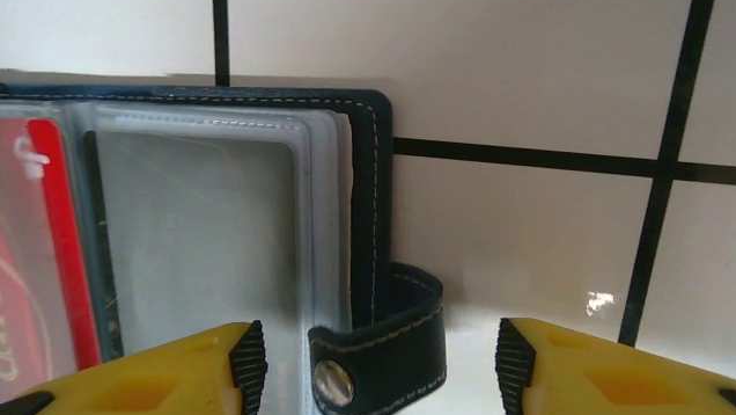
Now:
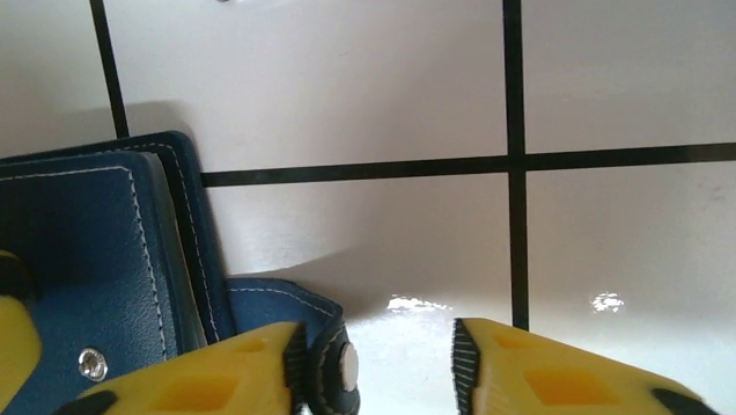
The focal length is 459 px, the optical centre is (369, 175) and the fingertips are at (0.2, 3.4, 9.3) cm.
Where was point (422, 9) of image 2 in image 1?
out of view
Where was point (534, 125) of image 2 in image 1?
[694, 132]
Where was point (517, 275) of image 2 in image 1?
[636, 289]
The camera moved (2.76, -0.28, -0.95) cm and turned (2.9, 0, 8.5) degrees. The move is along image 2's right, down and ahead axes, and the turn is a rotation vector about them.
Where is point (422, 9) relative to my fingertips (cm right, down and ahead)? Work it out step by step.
In image 1: out of view, so can't triangulate
Depth ≈ 10.0 cm
Right of the camera = (x - centre x) × depth / focal length = (422 - 369) × 10.0 / 459 = 1.2 cm
Down from the camera = (y - centre y) × depth / focal length = (9 - 175) × 10.0 / 459 = -3.6 cm
Offset = (right, down, depth) - fingertips = (1.2, -3.6, 10.0) - (0.2, 3.4, 9.3) = (1.0, -7.0, 0.7) cm
Would the fingertips close on that exact spot? no
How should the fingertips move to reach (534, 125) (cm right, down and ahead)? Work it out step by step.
In image 1: (694, 132)
Lens distortion: small
Without the rotation = (694, 132) rotated by (-2.9, 0, -8.5) degrees = (684, 108)
Disparity in x = 684 - 534 = 150 px
Pixels from centre = 684 - 369 = 315 px
Depth = (focal length × move right - pixels from centre × move ahead) / disparity = (459 × 2.76 - 315 × (-0.95)) / 150 = (1266.84 - (-299.25)) / 150 = 1566.09 / 150 = 10.4 cm
Right of the camera = (x - centre x) × depth / focal length = (534 - 369) × 10.4 / 459 = 3.7 cm
Down from the camera = (y - centre y) × depth / focal length = (125 - 175) × 10.4 / 459 = -1.1 cm
Offset = (right, down, depth) - fingertips = (3.7, -1.1, 10.4) - (0.2, 3.4, 9.3) = (3.5, -4.5, 1.1) cm
Would the fingertips close on that exact spot? no
